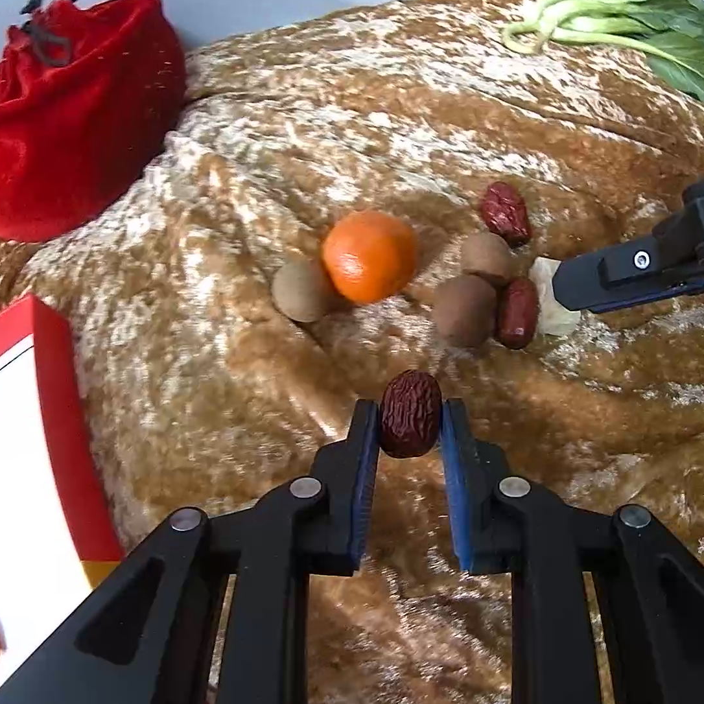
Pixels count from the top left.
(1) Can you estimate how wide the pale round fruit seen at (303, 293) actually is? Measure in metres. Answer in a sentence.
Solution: For the pale round fruit seen at (303, 293), the width is 0.022 metres.
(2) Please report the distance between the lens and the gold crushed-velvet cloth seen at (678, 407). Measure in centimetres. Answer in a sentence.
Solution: The distance between the lens and the gold crushed-velvet cloth seen at (678, 407) is 13.0 centimetres.
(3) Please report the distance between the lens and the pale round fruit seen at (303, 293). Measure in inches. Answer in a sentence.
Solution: The pale round fruit seen at (303, 293) has a depth from the camera of 5.4 inches.
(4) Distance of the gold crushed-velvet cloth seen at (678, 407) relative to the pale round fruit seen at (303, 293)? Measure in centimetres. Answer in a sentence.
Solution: The direct distance between the pale round fruit seen at (303, 293) and the gold crushed-velvet cloth seen at (678, 407) works out to 15.2 centimetres.
